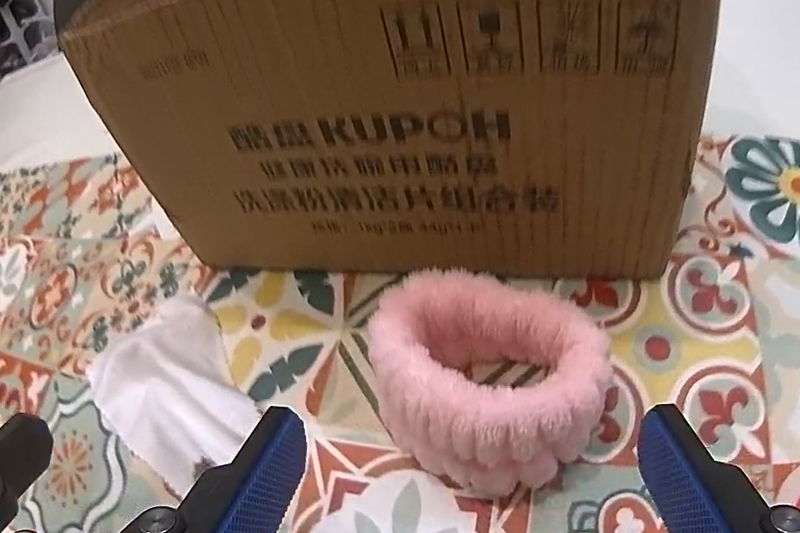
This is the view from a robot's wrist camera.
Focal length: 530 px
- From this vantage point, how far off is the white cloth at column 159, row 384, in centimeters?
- About 21.5 centimeters.
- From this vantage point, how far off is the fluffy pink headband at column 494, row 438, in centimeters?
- About 14.6 centimeters.
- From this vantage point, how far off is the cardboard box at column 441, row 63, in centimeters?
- About 14.5 centimeters.
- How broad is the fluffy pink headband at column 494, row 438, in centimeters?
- Roughly 7.4 centimeters.
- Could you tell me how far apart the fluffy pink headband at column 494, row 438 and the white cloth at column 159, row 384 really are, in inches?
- It's about 6.6 inches.
